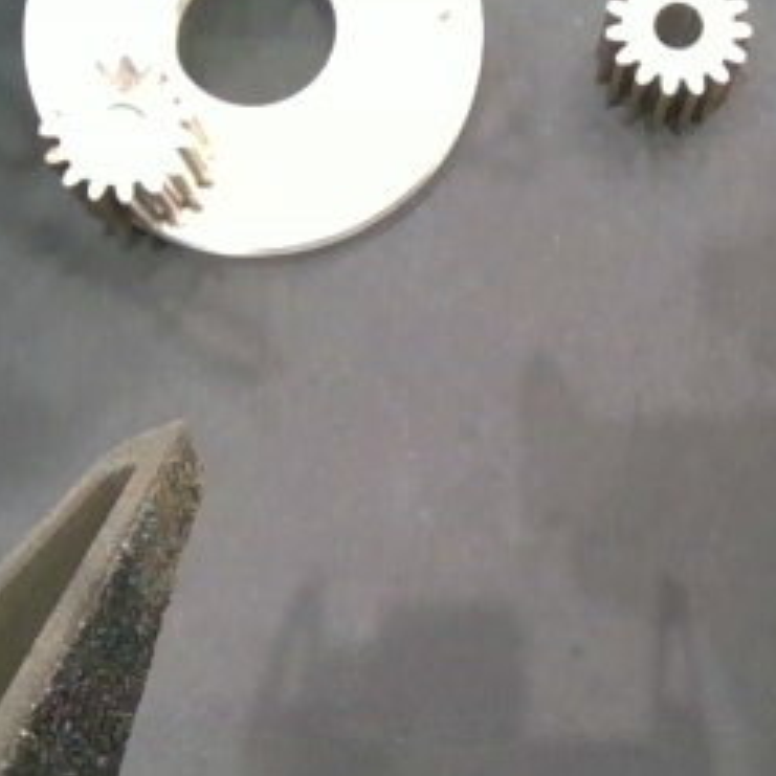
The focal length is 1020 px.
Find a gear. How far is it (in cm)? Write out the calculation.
Pixel: (677, 29)
Edges: (606, 24), (743, 58)
Size in the image = sqrt((743 - 606)^2 + (58 - 24)^2) = 141 px
Physical size ≈ 4.0 cm
Depth = focal length * physical size / size in the image = 1020 * 4.0 / 141 = 28.9 cm
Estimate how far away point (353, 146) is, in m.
0.304
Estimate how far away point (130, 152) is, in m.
0.271
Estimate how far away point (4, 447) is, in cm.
30.1
